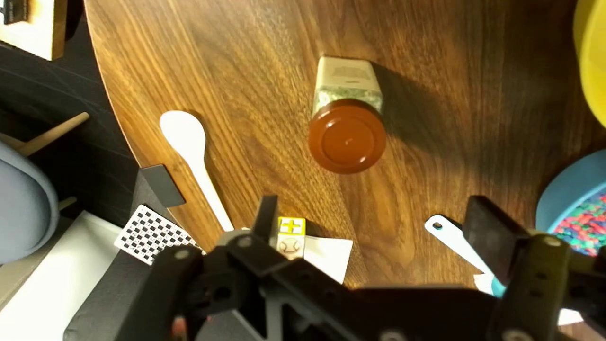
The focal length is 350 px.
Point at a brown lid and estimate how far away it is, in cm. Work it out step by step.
Location: (348, 136)
Edges: (347, 99), (347, 173)
Span in pixels = 173 - 99 = 74 px
Actual span ~ 4.3 cm
Depth = focal length * actual span / span in pixels = 350 * 4.3 / 74 = 20.3 cm
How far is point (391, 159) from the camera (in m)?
0.33
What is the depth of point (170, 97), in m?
0.31
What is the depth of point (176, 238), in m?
1.23
